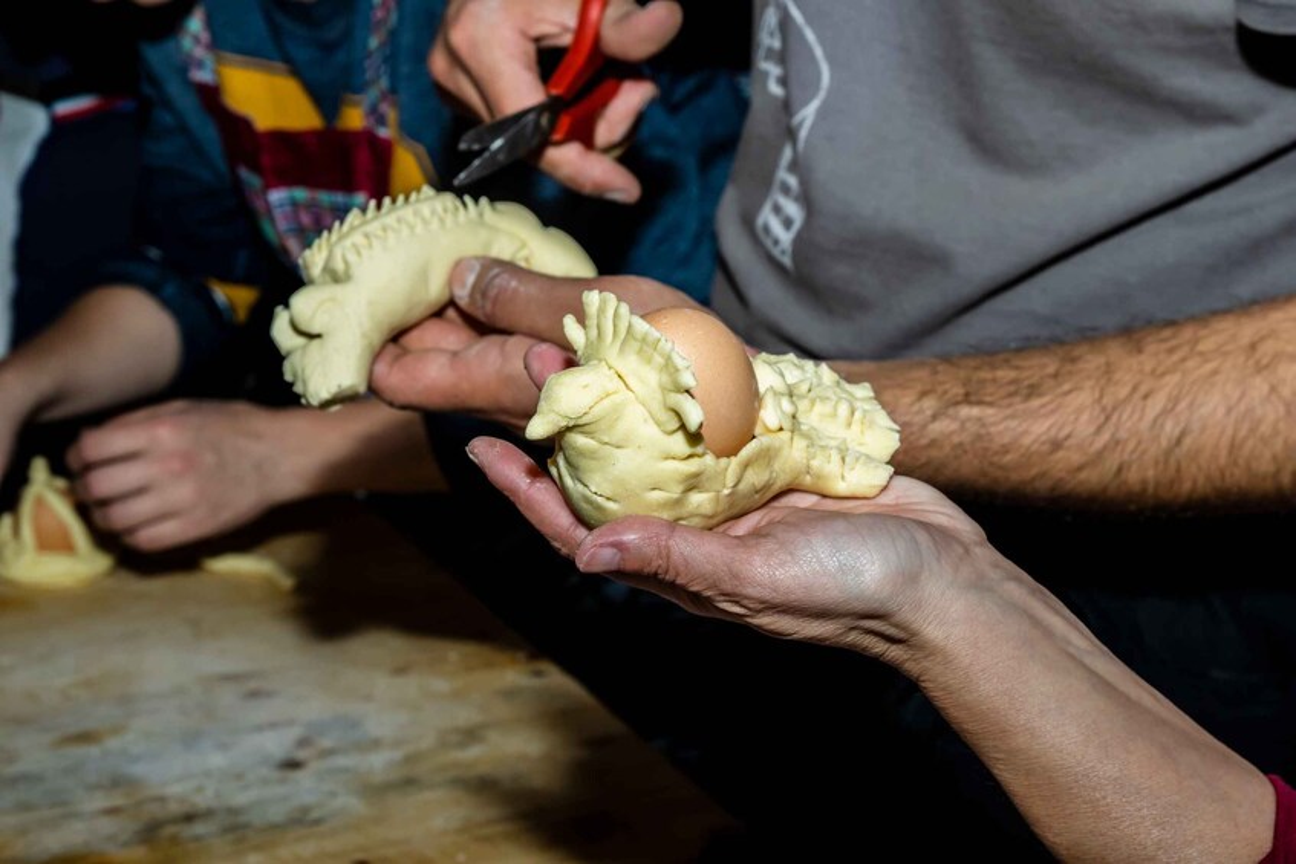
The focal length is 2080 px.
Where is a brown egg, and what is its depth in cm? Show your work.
Location: (715, 375)
Edges: (684, 308), (745, 442)
Apparent span = sqrt((745 - 684)^2 + (442 - 308)^2) = 147 px
Physical span: about 5.0 cm
Depth = focal length * physical span / apparent span = 2080 * 5.0 / 147 = 70.7 cm
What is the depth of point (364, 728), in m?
0.929
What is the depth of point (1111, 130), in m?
0.860
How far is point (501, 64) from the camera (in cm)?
90.5
